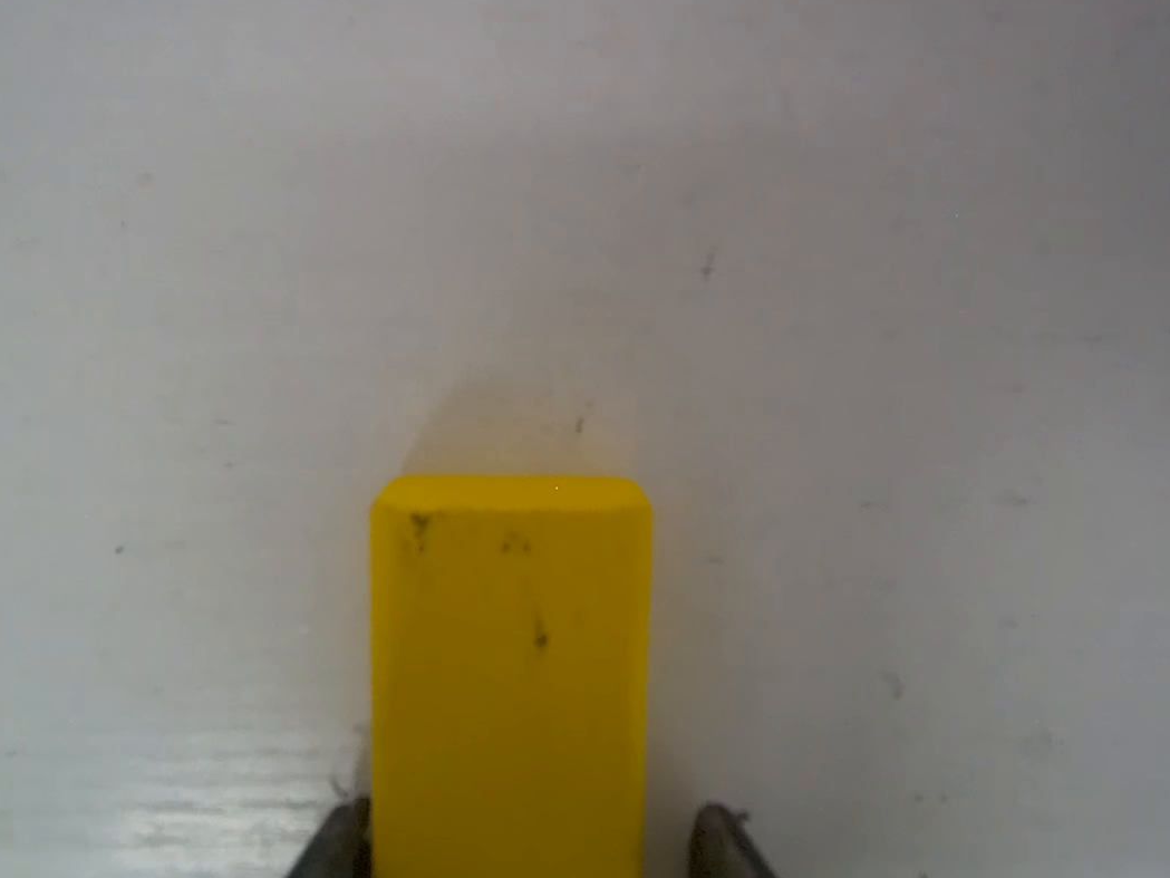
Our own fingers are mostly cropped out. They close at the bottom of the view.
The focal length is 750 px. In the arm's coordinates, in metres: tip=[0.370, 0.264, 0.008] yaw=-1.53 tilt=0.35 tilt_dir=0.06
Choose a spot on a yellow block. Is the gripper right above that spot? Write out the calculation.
Yellow block: pixel (510, 679)
Spot straight below the gripper: (551, 855)
Error right in the picture ≈ -0.005 m
Error up in the picture ≈ 0.027 m
Picture right, in the arm's axes = (cos(yaw), sin(yaw)) = (cos(-1.53), sin(-1.53)) = (0.041, -0.999)
Picture up, in the arm's axes = (-sin(yaw), cos(yaw)) = (0.999, 0.041)
Move = error right · picture right + error up · picture up = -0.005 · (0.041, -0.999) + 0.027 · (0.999, 0.041) = (0.027, 0.006) m
Goal = tip + move = (0.370, 0.264) + (0.027, 0.006) = (0.397, 0.270) m
Distance to move = √(0.027² + 0.006²) = 0.028 m
Lined up (within 0.02 m)? 0.028 ≥ 0.02, so no
